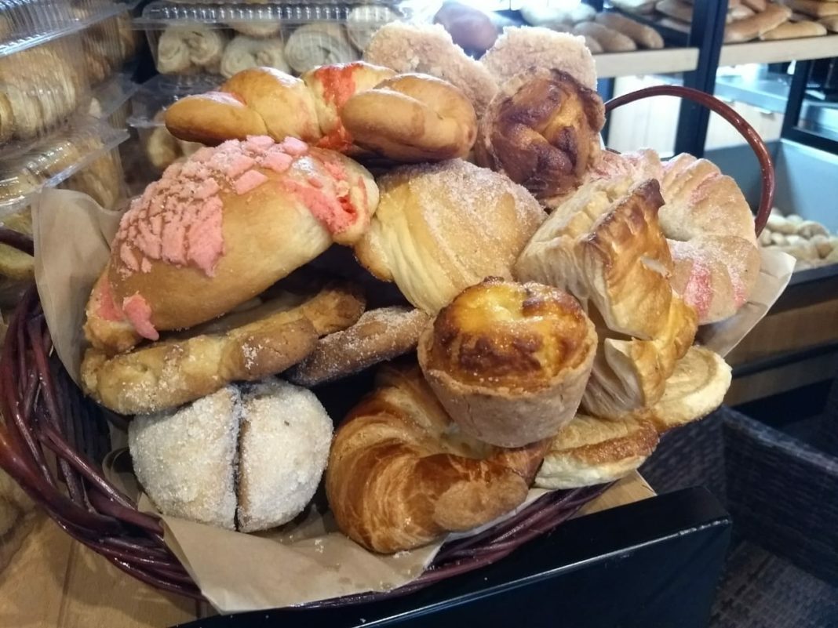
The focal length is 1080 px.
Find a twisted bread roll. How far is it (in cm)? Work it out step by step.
Position in the image: (334, 112)
Endpoints: (171, 107), (472, 117)
Apparent span = sqrt((472 - 171)^2 + (117 - 107)^2) = 301 px
Actual span: about 14.4 cm
Distance from the camera = focal length * actual span / apparent span = 1080 * 14.4 / 301 = 51.7 cm
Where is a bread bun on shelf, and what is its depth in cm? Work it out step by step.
Position in the image: (224, 234)
Endpoints: (88, 310), (357, 164)
Apparent span = sqrt((357 - 88)^2 + (310 - 164)^2) = 306 px
Actual span: about 13.6 cm
Distance from the camera = focal length * actual span / apparent span = 1080 * 13.6 / 306 = 48.0 cm
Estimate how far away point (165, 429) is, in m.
0.479
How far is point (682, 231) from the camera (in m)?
0.593
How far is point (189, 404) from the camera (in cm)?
48.0
